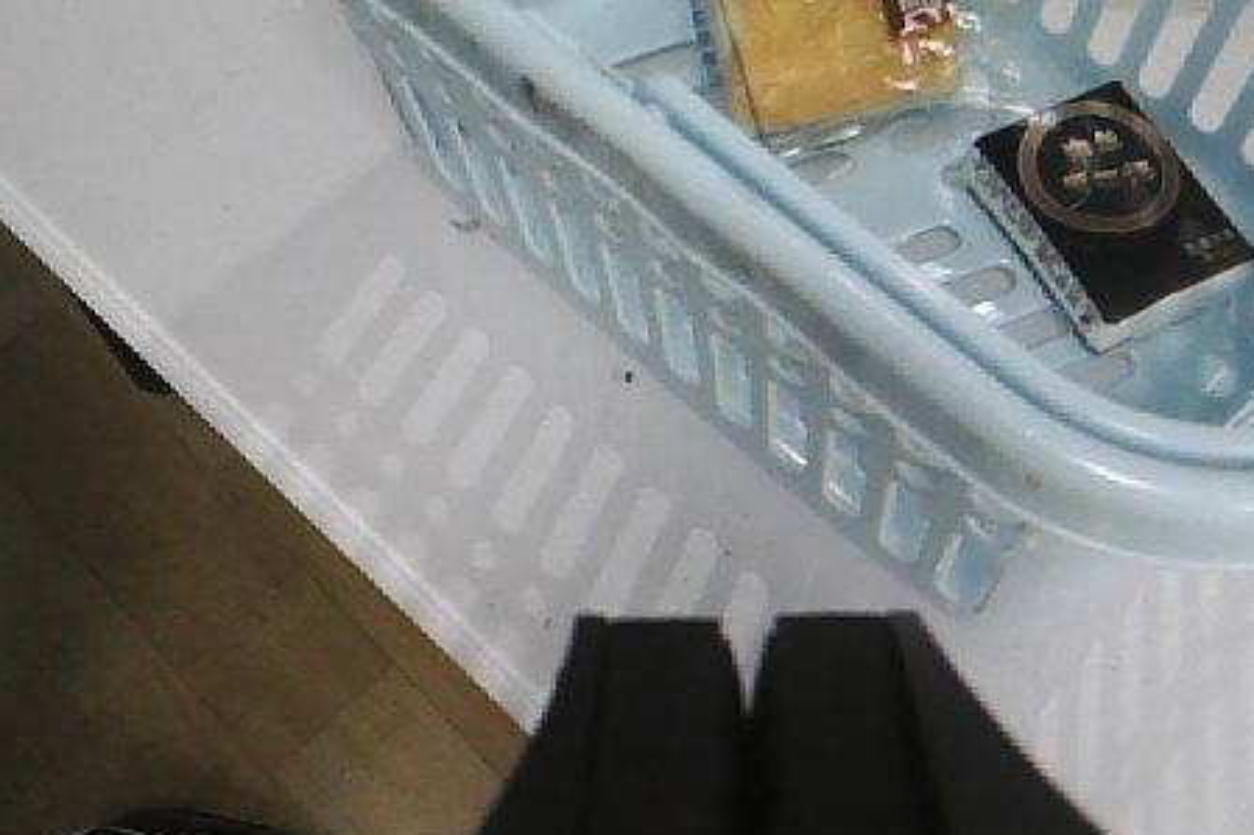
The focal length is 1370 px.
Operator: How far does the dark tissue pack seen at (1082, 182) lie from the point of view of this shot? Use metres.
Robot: 0.411
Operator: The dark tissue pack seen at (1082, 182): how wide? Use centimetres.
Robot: 5.4
